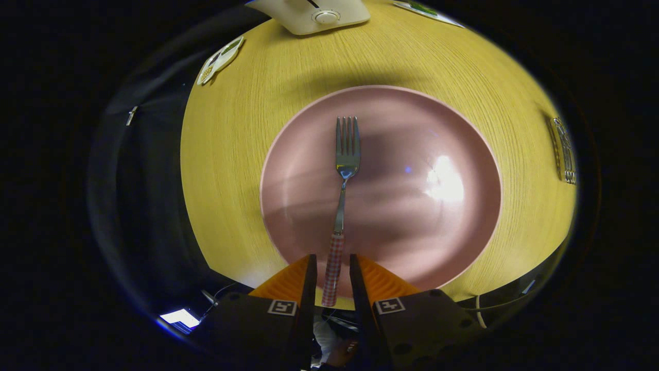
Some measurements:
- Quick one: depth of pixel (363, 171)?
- About 14.2 centimeters from the camera.
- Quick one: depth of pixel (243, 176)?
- About 20.4 centimeters from the camera.
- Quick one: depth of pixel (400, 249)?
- About 14.0 centimeters from the camera.
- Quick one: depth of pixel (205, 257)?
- About 31.4 centimeters from the camera.
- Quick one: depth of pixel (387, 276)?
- About 9.9 centimeters from the camera.
